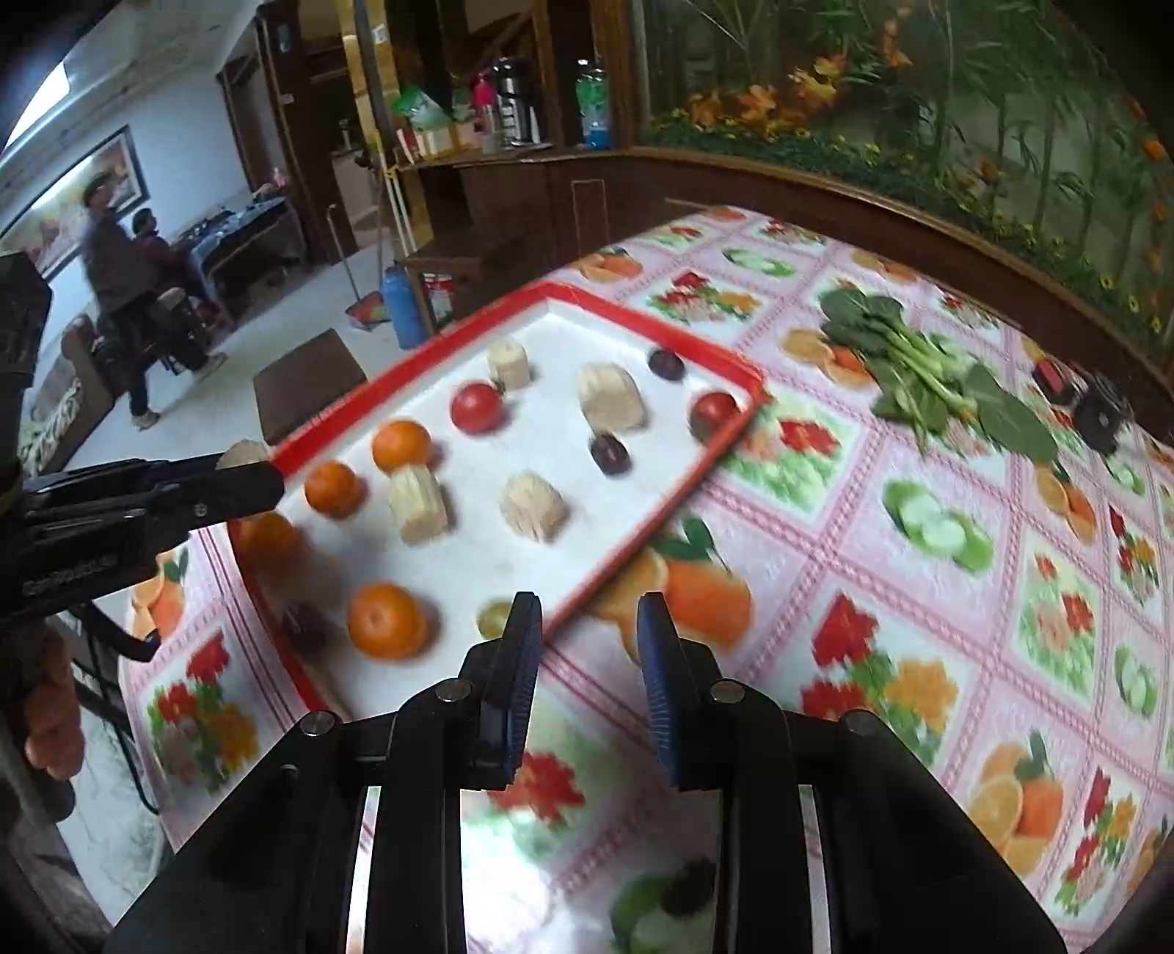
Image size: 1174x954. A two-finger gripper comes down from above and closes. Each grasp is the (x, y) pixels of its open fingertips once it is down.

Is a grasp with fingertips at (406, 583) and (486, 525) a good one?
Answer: No

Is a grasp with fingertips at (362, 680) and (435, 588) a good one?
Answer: Yes

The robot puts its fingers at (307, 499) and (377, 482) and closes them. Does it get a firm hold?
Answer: Yes

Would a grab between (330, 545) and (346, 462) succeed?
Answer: Yes

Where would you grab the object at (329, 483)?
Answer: [[329, 552], [354, 456]]

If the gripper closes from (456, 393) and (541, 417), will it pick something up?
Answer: Yes

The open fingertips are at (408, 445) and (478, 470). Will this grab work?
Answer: No

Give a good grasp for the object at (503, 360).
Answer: [[436, 426], [538, 363]]

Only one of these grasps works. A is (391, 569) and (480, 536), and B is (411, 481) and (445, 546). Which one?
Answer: B

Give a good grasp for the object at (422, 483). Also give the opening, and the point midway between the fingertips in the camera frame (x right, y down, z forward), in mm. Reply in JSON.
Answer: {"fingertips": [[383, 531], [464, 496]], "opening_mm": 49, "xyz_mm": [-86, 13, 231]}

